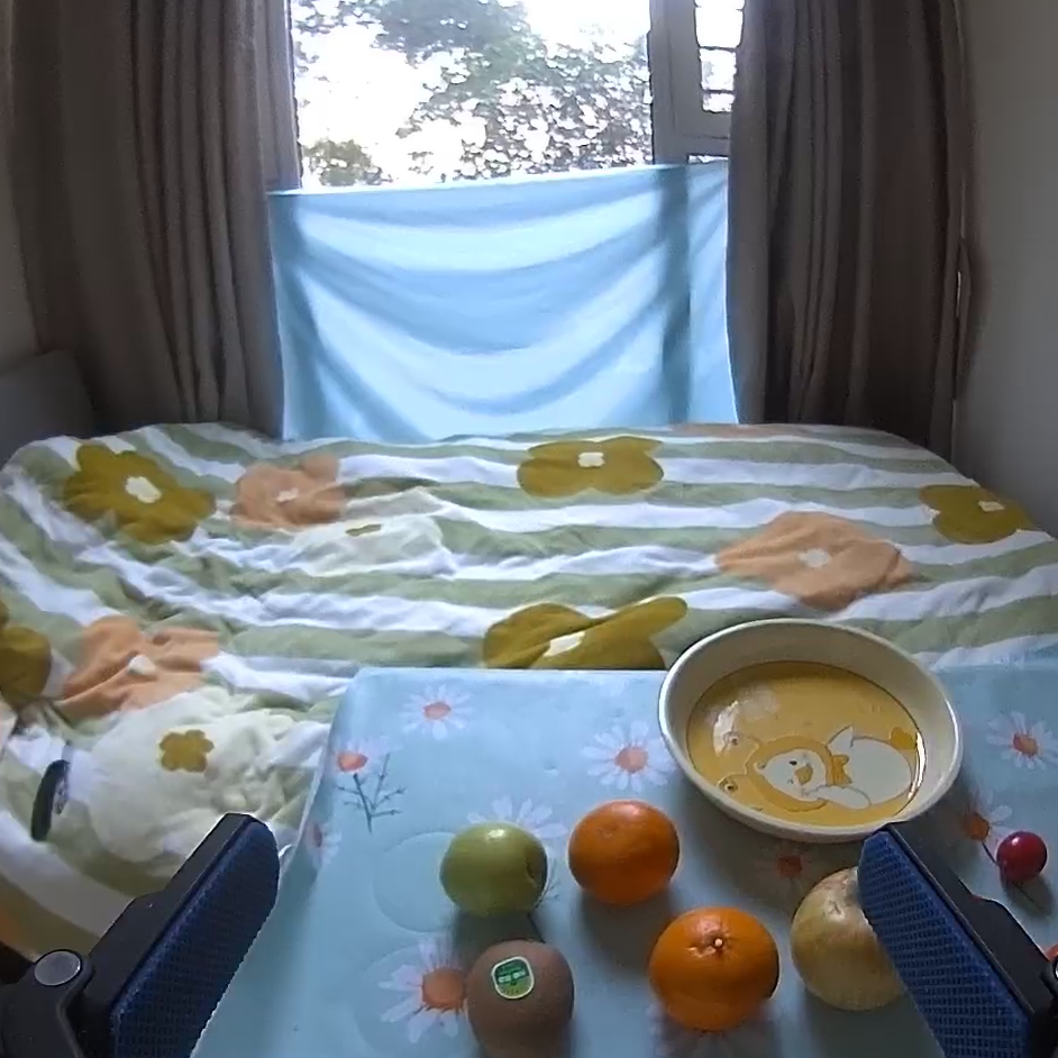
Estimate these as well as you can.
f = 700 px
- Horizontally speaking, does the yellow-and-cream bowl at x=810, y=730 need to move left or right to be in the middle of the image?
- Left
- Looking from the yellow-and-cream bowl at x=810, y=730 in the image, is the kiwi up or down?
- Down
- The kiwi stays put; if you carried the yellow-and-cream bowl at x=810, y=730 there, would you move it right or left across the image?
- Left
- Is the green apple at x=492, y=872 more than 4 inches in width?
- No
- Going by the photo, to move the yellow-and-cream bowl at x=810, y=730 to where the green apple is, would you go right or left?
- Left
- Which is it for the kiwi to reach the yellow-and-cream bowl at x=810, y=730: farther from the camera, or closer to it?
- Farther
